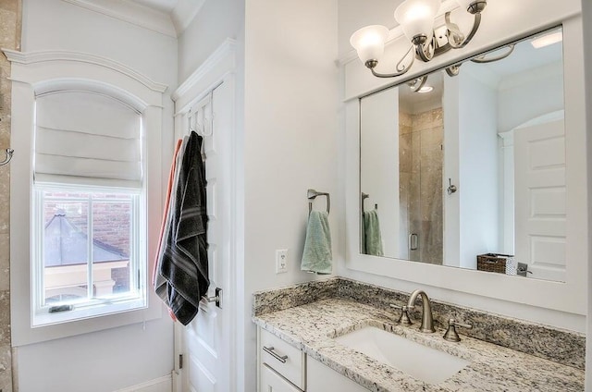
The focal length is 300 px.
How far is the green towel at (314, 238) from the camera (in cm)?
160.4
